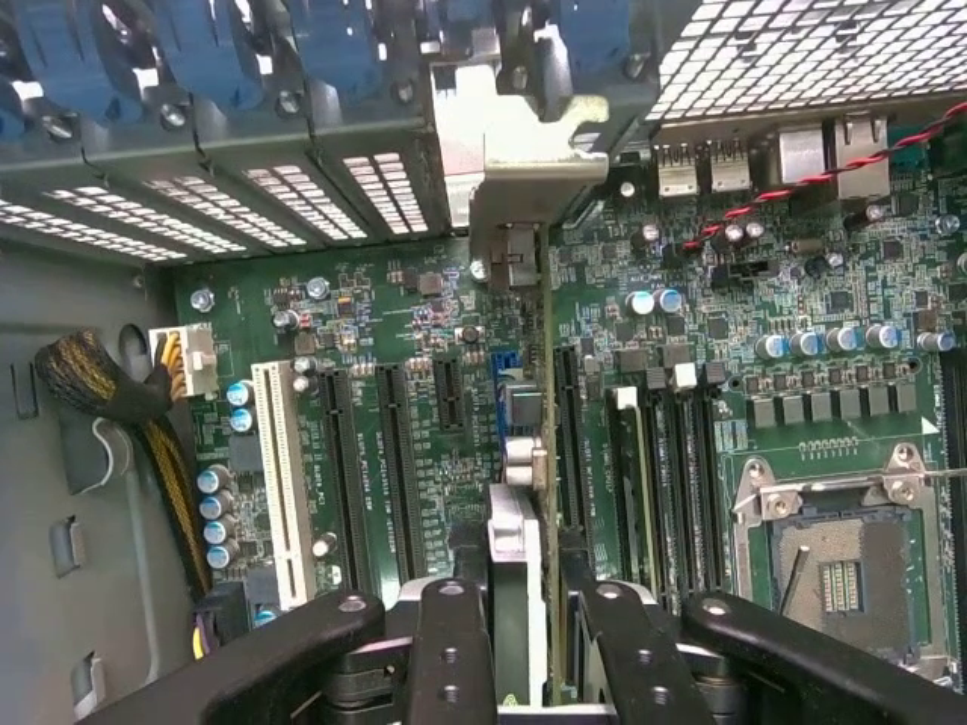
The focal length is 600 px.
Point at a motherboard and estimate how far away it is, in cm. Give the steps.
Pixel: (750, 388)
Endpoints: (194, 422), (949, 422)
Apparent size = 949 - 194 = 755 px
True size: about 28.0 cm
Depth = focal length * true size / apparent size = 600 * 28.0 / 755 = 22.3 cm
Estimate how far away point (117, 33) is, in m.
0.094
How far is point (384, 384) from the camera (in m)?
0.211
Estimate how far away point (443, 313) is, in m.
0.216
